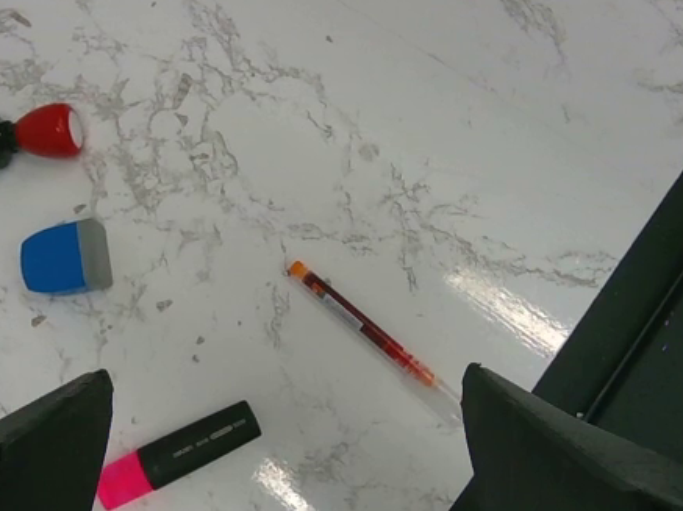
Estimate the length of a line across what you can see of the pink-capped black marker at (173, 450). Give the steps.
Actual size ≈ 2.5 cm
Edges: (166, 436), (185, 474)
Size in pixels = √((185 - 166)² + (474 - 436)²) = 42 px
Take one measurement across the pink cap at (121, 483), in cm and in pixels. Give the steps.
Actual size ≈ 2.5 cm
Edges: (112, 462), (130, 501)
Size in pixels = √((130 - 112)² + (501 - 462)²) = 43 px
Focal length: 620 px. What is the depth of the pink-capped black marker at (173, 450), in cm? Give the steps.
Distance from the camera = focal length × actual size / size in pixels = 620 × 2.5 / 42 = 36.9 cm
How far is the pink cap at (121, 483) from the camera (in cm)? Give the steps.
Distance from the camera = focal length × actual size / size in pixels = 620 × 2.5 / 43 = 36.0 cm
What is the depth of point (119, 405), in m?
0.39
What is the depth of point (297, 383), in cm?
38.1
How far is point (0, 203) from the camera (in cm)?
41.8
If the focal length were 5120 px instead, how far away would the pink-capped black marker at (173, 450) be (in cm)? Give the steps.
Distance from the camera = focal length × actual size / size in pixels = 5120 × 2.5 / 42 = 304.8 cm
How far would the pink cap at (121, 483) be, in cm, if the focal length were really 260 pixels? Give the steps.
Distance from the camera = focal length × actual size / size in pixels = 260 × 2.5 / 43 = 15.1 cm
